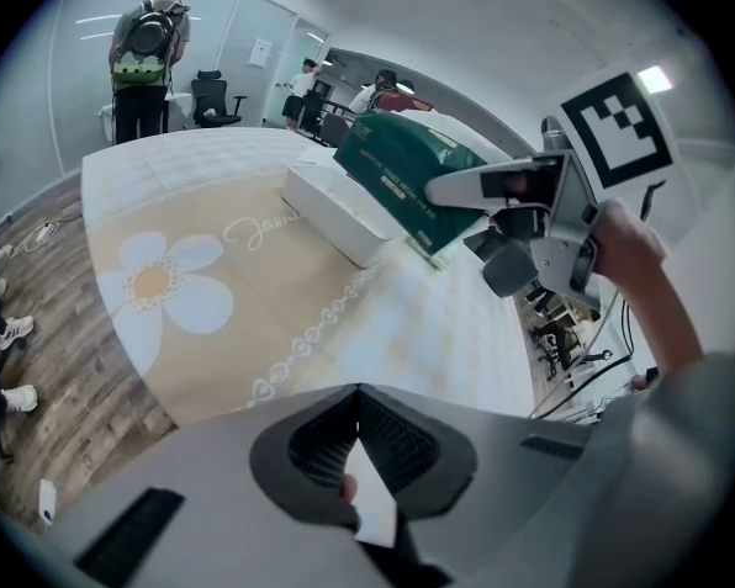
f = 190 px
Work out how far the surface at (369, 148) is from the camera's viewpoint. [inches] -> approx. 6.5 in
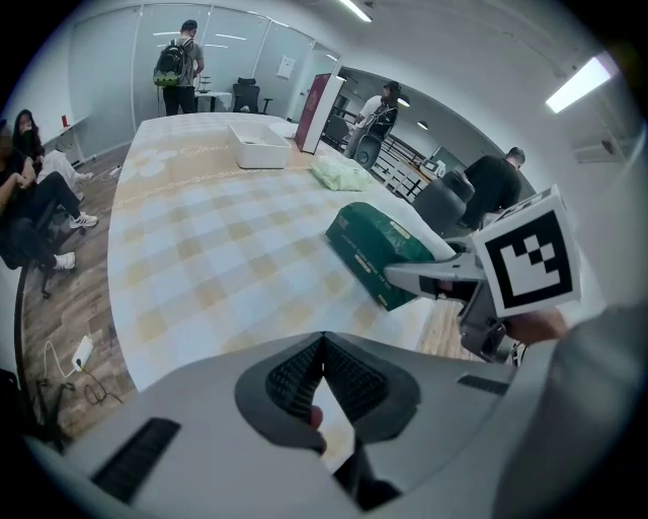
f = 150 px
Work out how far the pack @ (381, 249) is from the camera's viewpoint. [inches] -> approx. 7.6 in
